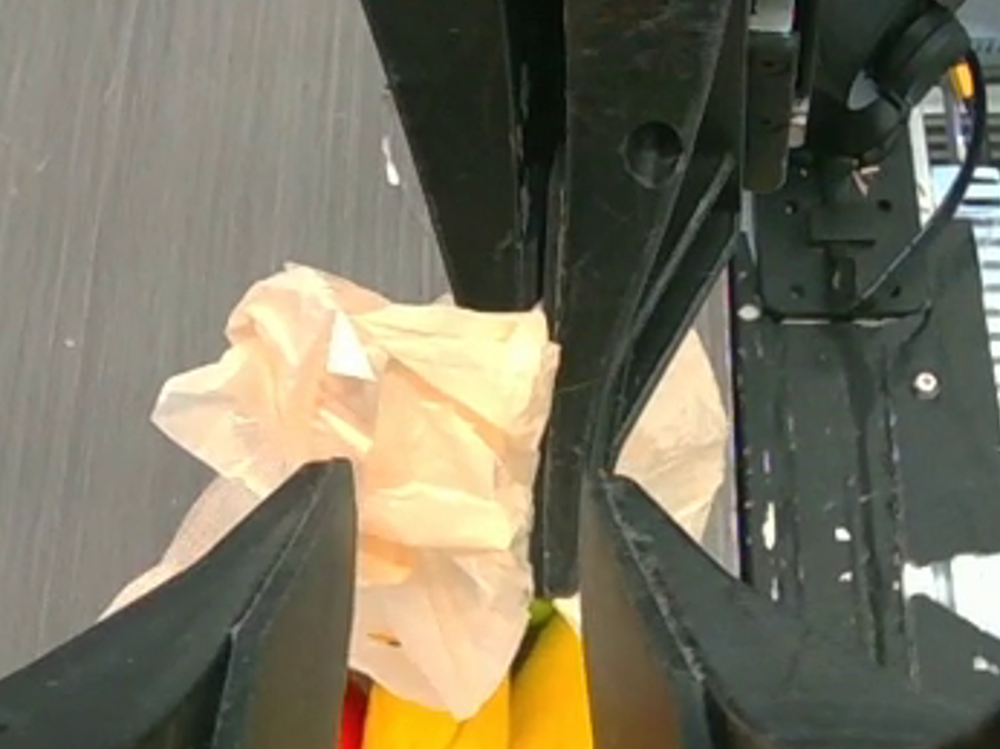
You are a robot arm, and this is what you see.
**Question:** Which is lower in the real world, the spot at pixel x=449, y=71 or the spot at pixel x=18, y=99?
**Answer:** the spot at pixel x=18, y=99

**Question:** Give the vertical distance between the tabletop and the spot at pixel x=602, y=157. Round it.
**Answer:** roughly 35 centimeters

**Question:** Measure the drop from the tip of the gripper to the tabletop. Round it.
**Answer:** roughly 36 centimeters

